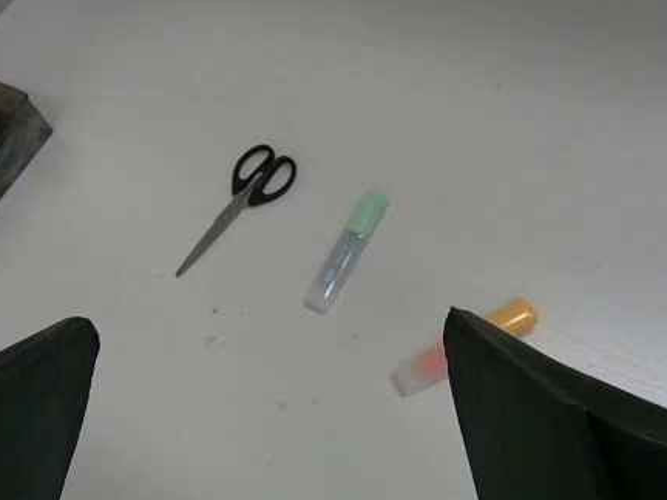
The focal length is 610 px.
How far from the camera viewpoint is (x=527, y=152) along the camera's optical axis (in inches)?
22.12

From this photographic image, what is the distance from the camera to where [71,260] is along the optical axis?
0.594m

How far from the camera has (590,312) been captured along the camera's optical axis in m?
0.488

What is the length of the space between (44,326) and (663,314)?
535mm

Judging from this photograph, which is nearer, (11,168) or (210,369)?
(210,369)

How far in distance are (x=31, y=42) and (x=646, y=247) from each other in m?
0.739

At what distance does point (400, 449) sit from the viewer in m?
0.465

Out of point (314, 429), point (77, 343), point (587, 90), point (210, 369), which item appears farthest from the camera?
point (587, 90)

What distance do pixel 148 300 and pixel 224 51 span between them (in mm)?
306

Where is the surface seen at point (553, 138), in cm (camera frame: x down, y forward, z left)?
(-10.1, 56.4, -19.8)

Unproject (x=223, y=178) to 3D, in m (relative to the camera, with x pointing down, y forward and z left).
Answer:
(-0.072, 0.606, 0.111)

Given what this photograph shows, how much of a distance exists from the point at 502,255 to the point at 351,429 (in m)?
0.191

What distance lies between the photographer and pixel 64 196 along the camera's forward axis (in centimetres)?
63.2

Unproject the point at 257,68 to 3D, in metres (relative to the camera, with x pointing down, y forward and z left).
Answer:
(-0.200, 0.666, 0.085)

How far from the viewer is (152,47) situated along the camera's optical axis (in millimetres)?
712

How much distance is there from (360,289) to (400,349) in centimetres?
6.3

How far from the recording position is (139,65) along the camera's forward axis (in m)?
0.702

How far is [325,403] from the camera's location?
0.489 m

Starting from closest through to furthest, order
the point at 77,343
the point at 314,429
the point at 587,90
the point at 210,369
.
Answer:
1. the point at 77,343
2. the point at 314,429
3. the point at 210,369
4. the point at 587,90

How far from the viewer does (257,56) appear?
0.675 meters

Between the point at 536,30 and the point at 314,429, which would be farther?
the point at 536,30

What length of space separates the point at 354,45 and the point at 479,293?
310mm
